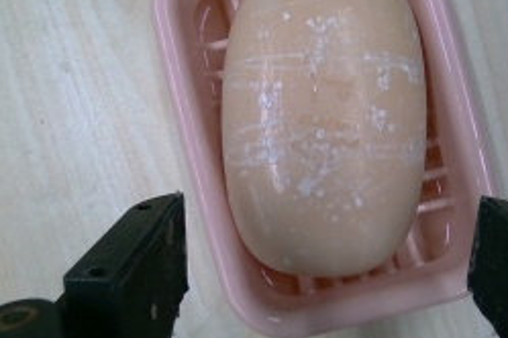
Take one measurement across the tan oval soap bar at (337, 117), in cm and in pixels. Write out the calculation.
Physical size: about 5.4 cm
Edges: (223, 117), (425, 117)
Size in the image = 425 - 223 = 202 px
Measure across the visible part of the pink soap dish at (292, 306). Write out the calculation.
Physical size: about 8.3 cm
Edges: (188, 155), (471, 85)
Size in the image = sqrt((471 - 188)^2 + (155 - 85)^2) = 292 px
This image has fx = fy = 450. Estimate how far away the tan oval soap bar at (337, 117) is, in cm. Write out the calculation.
Distance from the camera = focal length * physical size / size in the image = 450 * 5.4 / 202 = 12.0 cm
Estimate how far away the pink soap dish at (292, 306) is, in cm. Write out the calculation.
Distance from the camera = focal length * physical size / size in the image = 450 * 8.3 / 292 = 12.8 cm
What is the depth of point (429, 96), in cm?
13.2
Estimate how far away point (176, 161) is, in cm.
16.2
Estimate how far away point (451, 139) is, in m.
0.13
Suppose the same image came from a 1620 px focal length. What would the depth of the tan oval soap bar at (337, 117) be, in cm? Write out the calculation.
Distance from the camera = focal length * physical size / size in the image = 1620 * 5.4 / 202 = 43.3 cm
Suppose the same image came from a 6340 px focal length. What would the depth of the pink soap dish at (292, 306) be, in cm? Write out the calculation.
Distance from the camera = focal length * physical size / size in the image = 6340 * 8.3 / 292 = 180.2 cm
